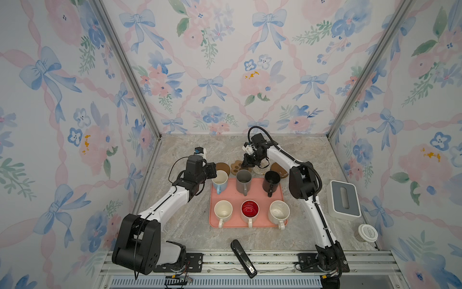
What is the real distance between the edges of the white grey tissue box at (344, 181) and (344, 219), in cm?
19.3
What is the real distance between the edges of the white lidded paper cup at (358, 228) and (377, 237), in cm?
7.7
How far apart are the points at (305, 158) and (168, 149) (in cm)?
87.1
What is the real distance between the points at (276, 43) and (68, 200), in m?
1.020
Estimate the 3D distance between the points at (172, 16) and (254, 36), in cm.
35.8
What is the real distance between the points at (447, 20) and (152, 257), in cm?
112.9
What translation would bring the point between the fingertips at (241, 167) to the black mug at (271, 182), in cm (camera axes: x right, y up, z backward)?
15.4, -7.5, 9.0
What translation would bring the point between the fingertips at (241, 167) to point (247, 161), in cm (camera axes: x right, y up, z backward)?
2.8, 3.6, 9.9
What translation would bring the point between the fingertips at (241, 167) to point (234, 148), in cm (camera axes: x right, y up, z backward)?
-4.7, 11.0, -9.7
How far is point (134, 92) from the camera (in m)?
0.969
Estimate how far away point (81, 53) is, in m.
0.637
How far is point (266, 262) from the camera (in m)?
0.770
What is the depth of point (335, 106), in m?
1.092
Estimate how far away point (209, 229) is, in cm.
84.5
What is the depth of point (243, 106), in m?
1.102
